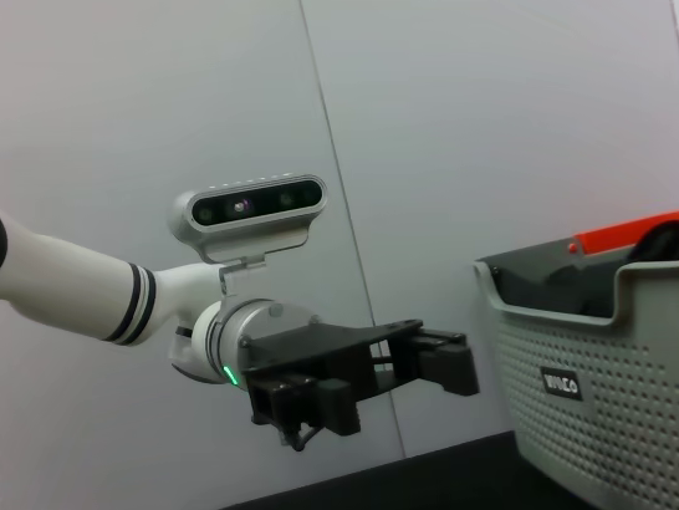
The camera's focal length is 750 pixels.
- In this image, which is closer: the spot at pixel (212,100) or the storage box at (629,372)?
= storage box at (629,372)
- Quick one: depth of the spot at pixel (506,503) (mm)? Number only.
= 630
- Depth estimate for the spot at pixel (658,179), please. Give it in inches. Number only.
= 33.1
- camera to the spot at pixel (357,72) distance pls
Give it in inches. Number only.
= 30.3
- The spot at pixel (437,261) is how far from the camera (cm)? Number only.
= 79.7
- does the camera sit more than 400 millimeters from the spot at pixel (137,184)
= yes
